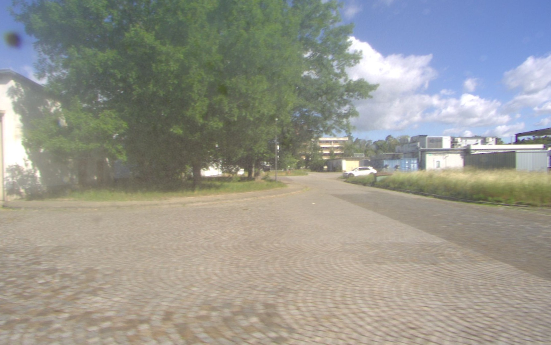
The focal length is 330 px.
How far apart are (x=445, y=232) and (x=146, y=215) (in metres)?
8.82

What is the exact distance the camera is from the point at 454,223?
30.3 ft

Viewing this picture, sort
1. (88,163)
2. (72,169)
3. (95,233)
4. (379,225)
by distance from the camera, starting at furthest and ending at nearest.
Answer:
(88,163)
(72,169)
(379,225)
(95,233)

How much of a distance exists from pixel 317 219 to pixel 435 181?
1372 cm

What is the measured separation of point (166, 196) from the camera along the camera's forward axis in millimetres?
15679

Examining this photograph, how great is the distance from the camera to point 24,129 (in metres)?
14.8

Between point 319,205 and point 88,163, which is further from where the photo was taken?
point 88,163

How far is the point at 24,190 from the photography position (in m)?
14.8

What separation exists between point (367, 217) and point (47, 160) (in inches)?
636

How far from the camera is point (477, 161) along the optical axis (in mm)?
28153

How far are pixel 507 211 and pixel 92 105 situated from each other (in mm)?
17673

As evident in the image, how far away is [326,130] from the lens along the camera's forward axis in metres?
31.2

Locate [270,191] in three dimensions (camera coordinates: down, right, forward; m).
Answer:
(1.21, -0.32, 21.31)

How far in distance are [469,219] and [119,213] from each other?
11524mm

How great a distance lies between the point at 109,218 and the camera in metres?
10.0

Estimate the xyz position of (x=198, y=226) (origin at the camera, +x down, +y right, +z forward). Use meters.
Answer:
(1.40, -2.07, 8.62)

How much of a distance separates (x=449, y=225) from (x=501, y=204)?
7.33 metres

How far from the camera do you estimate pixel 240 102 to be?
17.4 m

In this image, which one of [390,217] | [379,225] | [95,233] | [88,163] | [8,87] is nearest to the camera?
[95,233]

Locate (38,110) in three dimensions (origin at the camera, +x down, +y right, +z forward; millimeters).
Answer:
(-3003, -11926, 15850)

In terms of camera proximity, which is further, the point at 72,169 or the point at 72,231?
the point at 72,169

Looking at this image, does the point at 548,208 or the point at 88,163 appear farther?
the point at 88,163

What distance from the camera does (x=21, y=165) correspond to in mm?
14602
